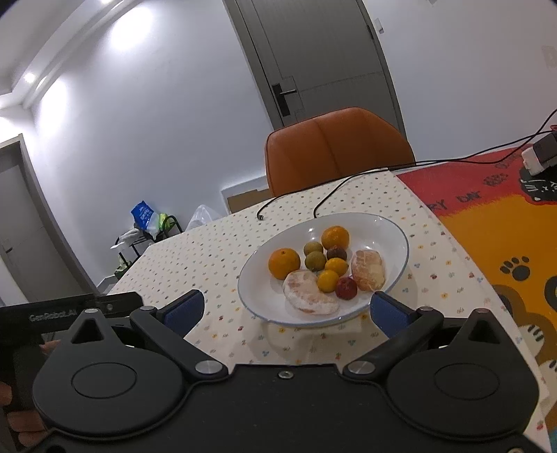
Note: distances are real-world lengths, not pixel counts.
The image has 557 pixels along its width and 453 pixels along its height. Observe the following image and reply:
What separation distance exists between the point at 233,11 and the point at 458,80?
4.816 ft

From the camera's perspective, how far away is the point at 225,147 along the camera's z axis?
5.672ft

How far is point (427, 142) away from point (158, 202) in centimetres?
198.7

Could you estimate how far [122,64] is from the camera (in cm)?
141.0

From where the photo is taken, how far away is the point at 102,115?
5.224ft

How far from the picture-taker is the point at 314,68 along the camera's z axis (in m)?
1.452

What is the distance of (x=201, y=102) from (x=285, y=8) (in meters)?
0.890

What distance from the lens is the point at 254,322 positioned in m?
0.289

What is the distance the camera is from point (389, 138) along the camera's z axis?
0.722 m

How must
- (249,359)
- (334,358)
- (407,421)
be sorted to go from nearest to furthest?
(407,421), (334,358), (249,359)

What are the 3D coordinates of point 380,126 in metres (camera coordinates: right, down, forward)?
(0.292, -0.322, 0.727)

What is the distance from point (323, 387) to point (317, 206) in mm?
477

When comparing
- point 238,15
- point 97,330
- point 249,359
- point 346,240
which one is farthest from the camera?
point 238,15

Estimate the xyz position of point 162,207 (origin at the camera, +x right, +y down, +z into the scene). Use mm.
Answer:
(-1011, -190, 1947)

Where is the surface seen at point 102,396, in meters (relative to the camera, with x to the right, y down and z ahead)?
(-0.040, 0.036, 0.037)

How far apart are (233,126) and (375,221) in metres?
1.577

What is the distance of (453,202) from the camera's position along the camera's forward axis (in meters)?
0.365

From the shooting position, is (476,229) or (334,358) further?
(476,229)

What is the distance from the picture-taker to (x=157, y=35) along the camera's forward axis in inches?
52.23

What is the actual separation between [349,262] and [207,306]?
8.14 inches

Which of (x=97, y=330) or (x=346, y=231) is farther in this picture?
(x=346, y=231)

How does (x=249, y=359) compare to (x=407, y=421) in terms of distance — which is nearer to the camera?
(x=407, y=421)

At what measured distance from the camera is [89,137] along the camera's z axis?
5.481 feet
